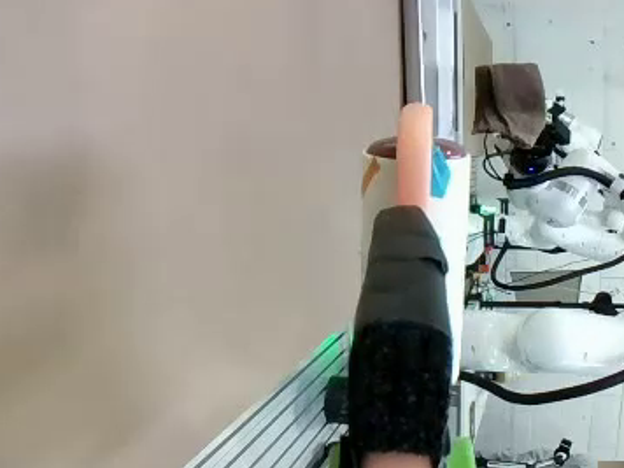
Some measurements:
The spot at pixel [78, 439] has a depth from the camera of 263 millimetres.
The photo places the spot at pixel [16, 25] at a depth of 229 millimetres.
Of the spot at pixel [186, 404] and the spot at pixel [589, 174], the camera is closer to the spot at pixel [186, 404].
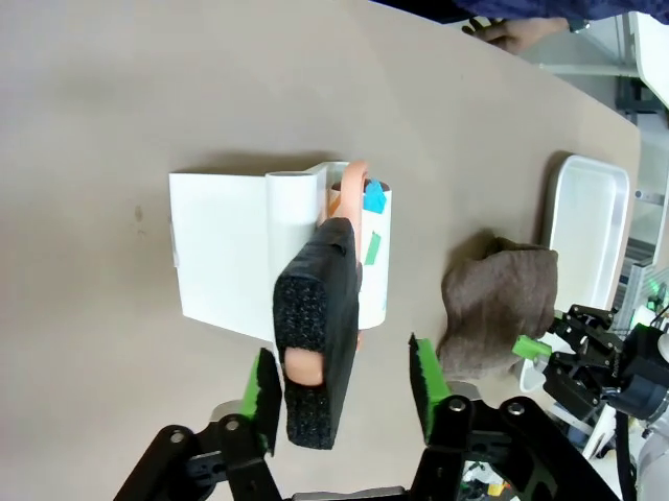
The spot at pixel [506, 113] has a depth from the camera of 368 millimetres.
The photo places the spot at pixel [179, 276] at a depth of 250 millimetres.
Of the spot at pixel [202, 362] and the spot at pixel [94, 149], the camera is closer to the spot at pixel [94, 149].
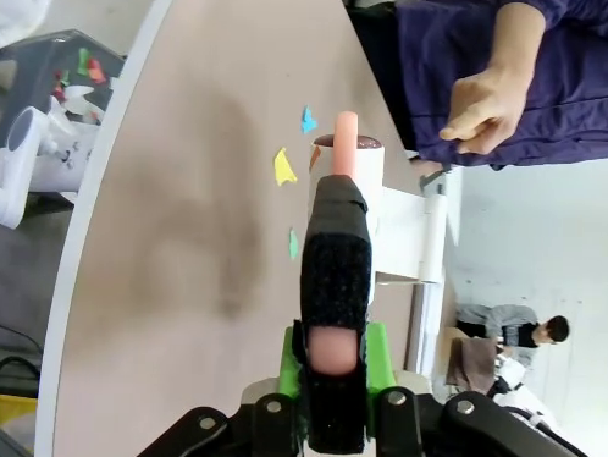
The spot at pixel [361, 265] has a depth from the camera of 110 millimetres.
The photo places the spot at pixel [468, 268] at a depth of 4311 millimetres.
Of the spot at pixel [372, 33] and the spot at pixel [416, 361], the camera is closer to the spot at pixel [372, 33].
